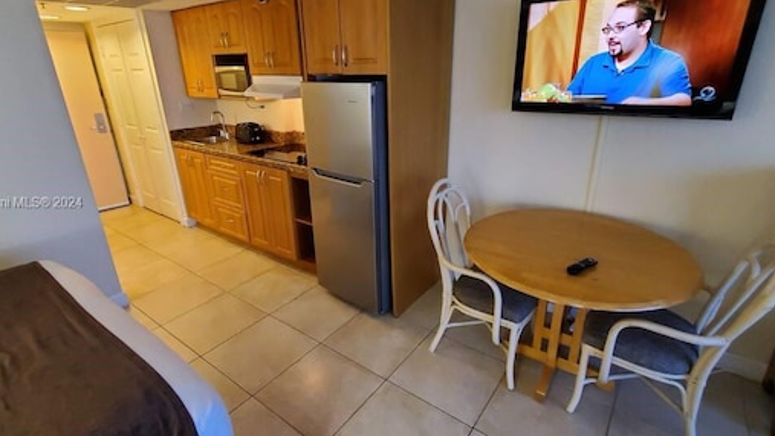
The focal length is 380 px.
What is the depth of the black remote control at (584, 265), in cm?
164.8
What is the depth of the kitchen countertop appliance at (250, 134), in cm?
362.7
